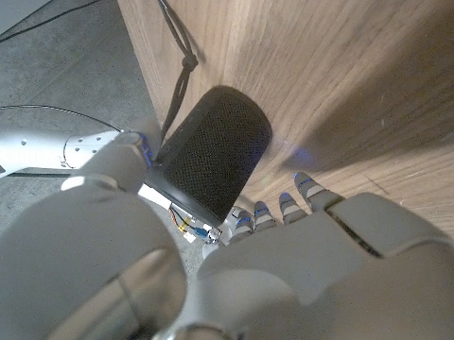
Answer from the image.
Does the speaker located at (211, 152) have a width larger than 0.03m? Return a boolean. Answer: true
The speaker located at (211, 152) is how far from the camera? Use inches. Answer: 7.0in
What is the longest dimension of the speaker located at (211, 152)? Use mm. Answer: 104mm
